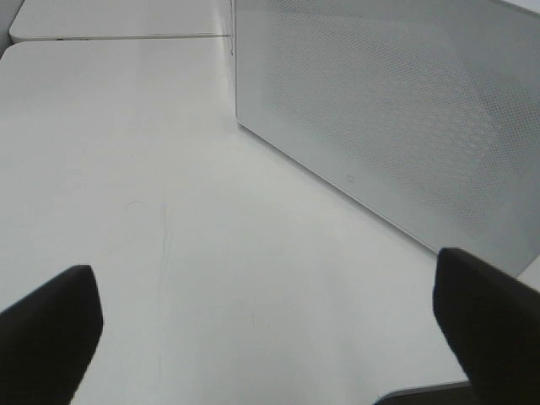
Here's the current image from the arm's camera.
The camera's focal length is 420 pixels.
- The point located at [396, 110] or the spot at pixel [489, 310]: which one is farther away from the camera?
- The more distant is the point located at [396, 110].
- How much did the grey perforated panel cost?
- Can't tell from the photo.
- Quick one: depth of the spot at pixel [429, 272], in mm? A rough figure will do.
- Maybe 421 millimeters.
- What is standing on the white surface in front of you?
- A grey perforated panel.
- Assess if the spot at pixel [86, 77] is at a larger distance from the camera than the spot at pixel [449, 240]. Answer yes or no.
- Yes.
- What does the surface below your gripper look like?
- It is a smooth, white, flat surface with a few faint marks on it.
